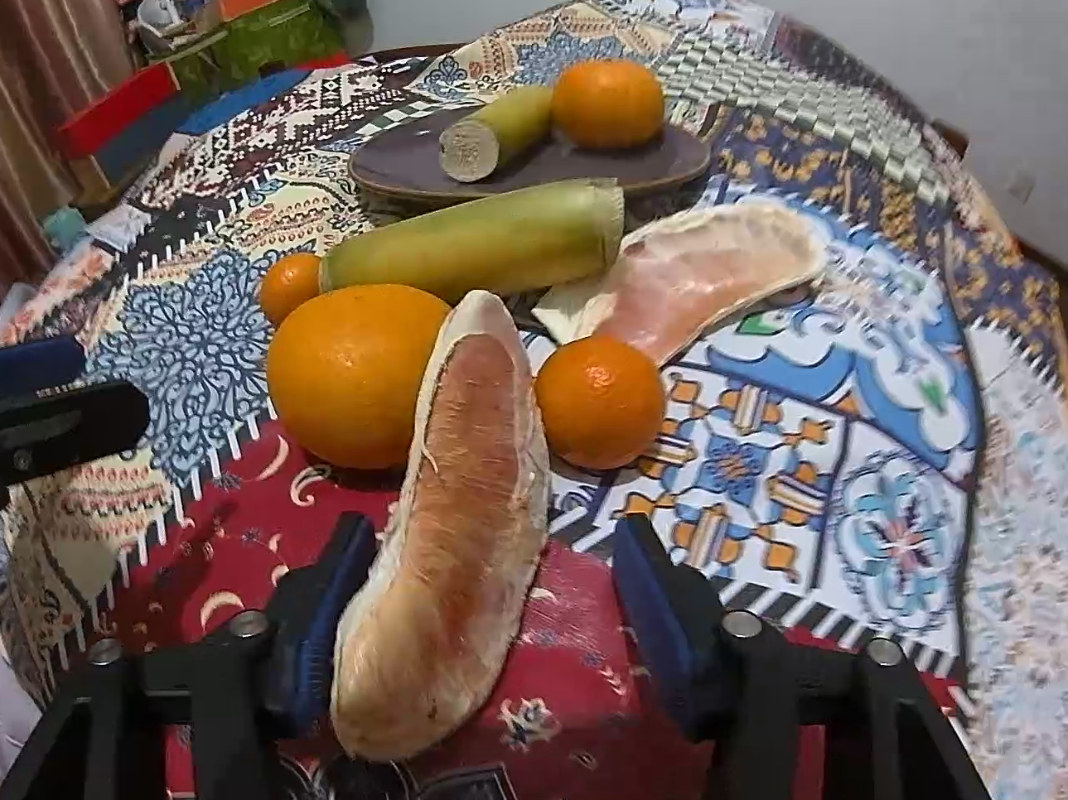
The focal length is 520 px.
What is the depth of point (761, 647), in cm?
6.6
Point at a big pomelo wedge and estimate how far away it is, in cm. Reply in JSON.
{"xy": [424, 634], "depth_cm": 8.9}
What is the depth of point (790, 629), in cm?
10.3
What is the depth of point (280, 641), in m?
0.07
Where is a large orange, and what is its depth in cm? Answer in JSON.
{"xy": [346, 362], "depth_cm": 12.8}
